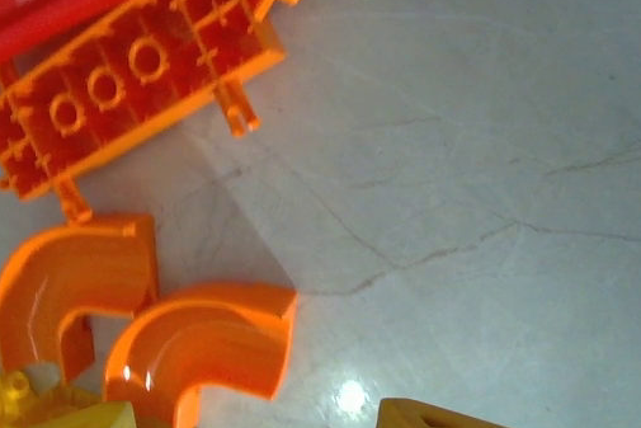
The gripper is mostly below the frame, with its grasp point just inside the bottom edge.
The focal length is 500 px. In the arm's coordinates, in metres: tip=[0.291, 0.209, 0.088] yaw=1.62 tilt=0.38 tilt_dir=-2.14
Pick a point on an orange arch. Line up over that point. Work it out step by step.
Orange arch: at (67, 274)
Where the gripper would land: (325, 292)
Gap right in the image: about -0.090 m
Gap up in the image: about 0.003 m
Image right, in the arm's axes = (cos(yaw), sin(yaw)) = (cos(1.62), sin(1.62)) = (-0.049, 0.999)
Image up, in the arm's axes = (-sin(yaw), cos(yaw)) = (-0.999, -0.049)
Move = gap right * image right + gap up * image up = -0.090 * (-0.049, 0.999) + 0.003 * (-0.999, -0.049) = (0.001, -0.090) m
Target = tip + move = (0.291, 0.209) + (0.001, -0.090) = (0.292, 0.119) m
Length of the move = sqrt(0.001^2 + (-0.090)^2) = 0.090 m
Already lined up (within 0.02 m)? 0.090 >= 0.02, so no
